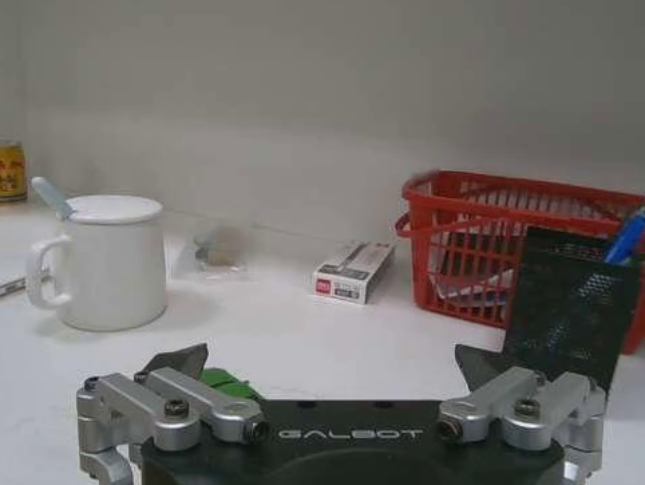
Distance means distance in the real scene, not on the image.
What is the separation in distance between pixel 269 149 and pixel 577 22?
15.57 inches

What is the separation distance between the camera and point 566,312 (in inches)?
14.02

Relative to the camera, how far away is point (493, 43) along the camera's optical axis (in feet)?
1.912

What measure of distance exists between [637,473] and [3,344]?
0.442 m

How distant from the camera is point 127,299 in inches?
16.75

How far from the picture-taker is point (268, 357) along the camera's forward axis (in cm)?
41.1

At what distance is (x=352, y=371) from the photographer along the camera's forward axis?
0.399 m

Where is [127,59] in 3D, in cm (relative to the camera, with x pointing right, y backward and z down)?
(-29.6, -78.0, -27.8)

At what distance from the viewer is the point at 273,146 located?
719mm

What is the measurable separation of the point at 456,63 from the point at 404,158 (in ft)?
0.411

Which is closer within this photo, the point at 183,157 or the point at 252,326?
the point at 252,326

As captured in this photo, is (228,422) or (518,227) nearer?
(228,422)

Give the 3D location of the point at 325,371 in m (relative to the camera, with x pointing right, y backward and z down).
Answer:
(0.002, -0.396, 0.097)

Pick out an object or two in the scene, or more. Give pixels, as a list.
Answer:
- car [230, 383]

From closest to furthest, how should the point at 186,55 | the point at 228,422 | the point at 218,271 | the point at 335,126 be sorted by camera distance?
the point at 228,422 < the point at 218,271 < the point at 335,126 < the point at 186,55

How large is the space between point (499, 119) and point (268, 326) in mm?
356

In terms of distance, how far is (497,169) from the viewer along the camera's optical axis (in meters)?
0.614

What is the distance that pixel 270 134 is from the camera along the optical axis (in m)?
0.716
